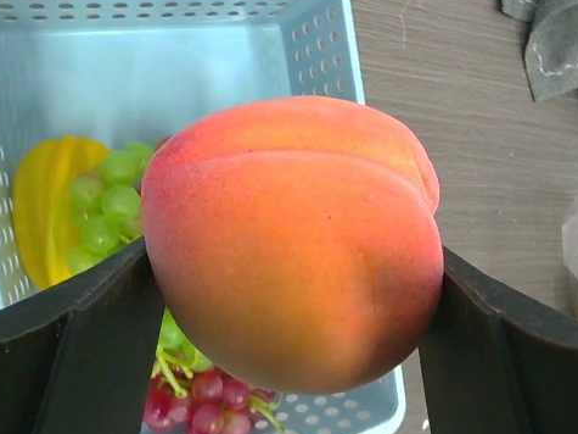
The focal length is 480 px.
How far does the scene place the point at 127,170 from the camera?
0.24 metres

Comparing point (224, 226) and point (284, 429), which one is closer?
point (224, 226)

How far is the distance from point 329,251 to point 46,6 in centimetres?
24.3

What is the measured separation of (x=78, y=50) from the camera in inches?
11.61

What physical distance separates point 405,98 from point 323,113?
0.32m

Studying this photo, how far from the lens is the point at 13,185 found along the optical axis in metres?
0.26

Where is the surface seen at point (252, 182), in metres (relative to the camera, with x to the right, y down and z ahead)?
(-0.008, -0.007, 0.099)

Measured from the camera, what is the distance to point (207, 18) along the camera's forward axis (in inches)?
12.28

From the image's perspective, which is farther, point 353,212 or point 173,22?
point 173,22

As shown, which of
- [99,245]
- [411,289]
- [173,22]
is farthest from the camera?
[173,22]

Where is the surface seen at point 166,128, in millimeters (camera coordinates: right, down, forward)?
(-83, -60, 320)

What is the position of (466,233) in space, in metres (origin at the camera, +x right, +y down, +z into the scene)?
(0.161, 0.015, 0.431)

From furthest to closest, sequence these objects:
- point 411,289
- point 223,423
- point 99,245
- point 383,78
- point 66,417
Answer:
1. point 383,78
2. point 223,423
3. point 99,245
4. point 411,289
5. point 66,417

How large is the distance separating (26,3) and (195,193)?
21.6 cm

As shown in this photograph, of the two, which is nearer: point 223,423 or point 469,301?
point 469,301

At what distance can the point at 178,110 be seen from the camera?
0.32 meters

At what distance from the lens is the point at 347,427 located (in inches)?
11.83

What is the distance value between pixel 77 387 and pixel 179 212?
38 mm

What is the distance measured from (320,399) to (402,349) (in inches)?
9.62

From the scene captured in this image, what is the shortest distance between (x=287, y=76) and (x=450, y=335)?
0.914 feet

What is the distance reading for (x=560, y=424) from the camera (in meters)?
0.07

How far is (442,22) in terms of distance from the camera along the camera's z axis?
41.2 cm

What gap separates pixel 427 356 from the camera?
0.402 ft
